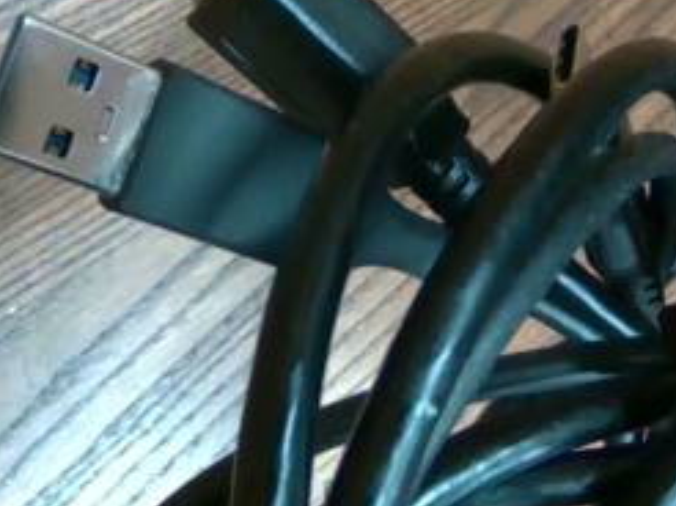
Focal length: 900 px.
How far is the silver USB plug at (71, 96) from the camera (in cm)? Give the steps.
Actual size: about 1.1 cm
Opposite edges: (44, 169), (92, 42)
Size in the image = sqrt((92 - 44)^2 + (169 - 42)^2) = 136 px
Distance from the camera = focal length * actual size / size in the image = 900 * 1.1 / 136 = 7.3 cm
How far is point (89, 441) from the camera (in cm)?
23.3
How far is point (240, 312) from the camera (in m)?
0.245
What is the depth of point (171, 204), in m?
0.079
